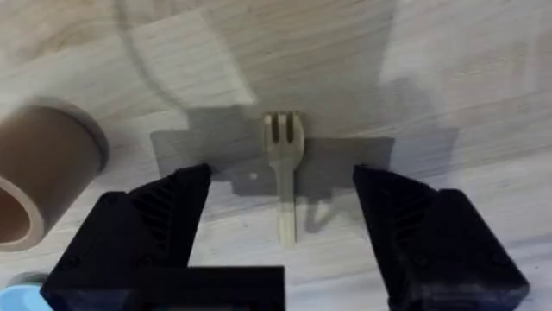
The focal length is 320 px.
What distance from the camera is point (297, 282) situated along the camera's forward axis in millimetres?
269

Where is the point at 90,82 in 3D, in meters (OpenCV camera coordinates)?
(-0.105, -0.038, 0.175)

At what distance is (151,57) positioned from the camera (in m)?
0.17

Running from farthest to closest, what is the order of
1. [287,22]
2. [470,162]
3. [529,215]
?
[529,215], [470,162], [287,22]

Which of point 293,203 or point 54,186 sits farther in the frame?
point 293,203

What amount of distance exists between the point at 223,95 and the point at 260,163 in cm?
5.0

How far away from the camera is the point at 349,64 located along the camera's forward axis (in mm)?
169

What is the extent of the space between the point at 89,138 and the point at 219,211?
95 millimetres

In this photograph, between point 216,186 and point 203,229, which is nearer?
point 216,186

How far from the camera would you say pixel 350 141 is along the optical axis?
194 mm

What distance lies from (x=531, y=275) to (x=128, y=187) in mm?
324

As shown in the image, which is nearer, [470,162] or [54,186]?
[54,186]

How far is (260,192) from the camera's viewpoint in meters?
0.22

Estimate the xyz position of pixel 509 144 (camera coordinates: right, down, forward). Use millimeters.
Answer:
(141, -4, 194)

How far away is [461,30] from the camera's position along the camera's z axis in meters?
0.16

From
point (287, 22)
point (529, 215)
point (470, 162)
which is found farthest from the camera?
point (529, 215)

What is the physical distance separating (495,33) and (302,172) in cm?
12.9

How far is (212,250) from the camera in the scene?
0.814 ft

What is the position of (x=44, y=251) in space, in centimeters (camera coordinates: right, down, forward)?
(-18.8, 8.1, 25.1)

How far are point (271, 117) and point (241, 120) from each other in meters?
0.02

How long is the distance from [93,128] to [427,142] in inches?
8.01

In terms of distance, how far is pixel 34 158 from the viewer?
0.511 feet

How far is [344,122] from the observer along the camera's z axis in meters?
0.19
